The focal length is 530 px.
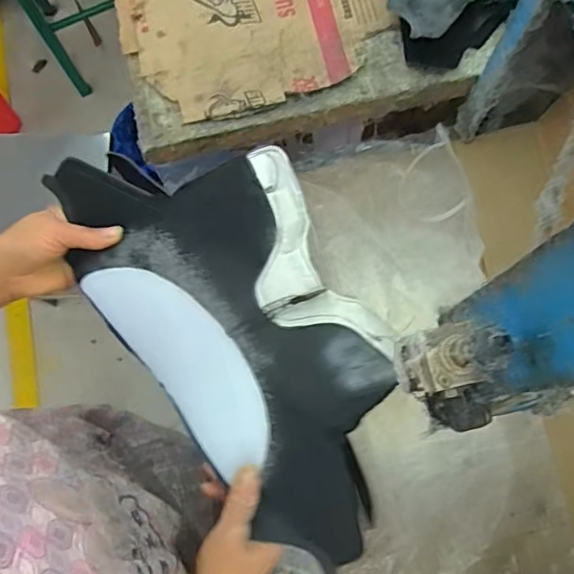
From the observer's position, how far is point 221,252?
0.46m

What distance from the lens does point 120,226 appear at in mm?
453

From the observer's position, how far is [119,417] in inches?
23.77

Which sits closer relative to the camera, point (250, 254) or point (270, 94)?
point (250, 254)

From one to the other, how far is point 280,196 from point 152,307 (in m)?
0.14

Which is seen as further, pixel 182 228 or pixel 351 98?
pixel 351 98

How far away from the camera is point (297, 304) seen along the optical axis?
18.48 inches

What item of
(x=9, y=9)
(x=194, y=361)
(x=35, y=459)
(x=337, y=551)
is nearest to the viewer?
(x=35, y=459)

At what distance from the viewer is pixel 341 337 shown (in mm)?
463

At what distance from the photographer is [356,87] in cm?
66.1

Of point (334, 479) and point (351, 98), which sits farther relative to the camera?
point (351, 98)

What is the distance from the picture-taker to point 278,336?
1.515 ft

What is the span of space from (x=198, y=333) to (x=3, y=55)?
1460 millimetres

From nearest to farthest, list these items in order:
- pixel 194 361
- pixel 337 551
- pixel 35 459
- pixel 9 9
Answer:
pixel 35 459
pixel 337 551
pixel 194 361
pixel 9 9

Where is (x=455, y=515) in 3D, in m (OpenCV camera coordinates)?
(0.197, 0.268, 0.620)

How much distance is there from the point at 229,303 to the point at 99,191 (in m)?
0.14

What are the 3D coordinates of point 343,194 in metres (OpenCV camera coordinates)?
(0.078, -0.128, 0.728)

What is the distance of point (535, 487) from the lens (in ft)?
2.03

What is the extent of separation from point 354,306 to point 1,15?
1.48 meters

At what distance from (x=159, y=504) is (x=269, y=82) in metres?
0.50

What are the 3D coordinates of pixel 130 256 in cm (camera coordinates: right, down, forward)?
(-13.1, -2.6, 44.7)

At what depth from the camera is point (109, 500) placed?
341mm

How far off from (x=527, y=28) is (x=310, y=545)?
0.52 m
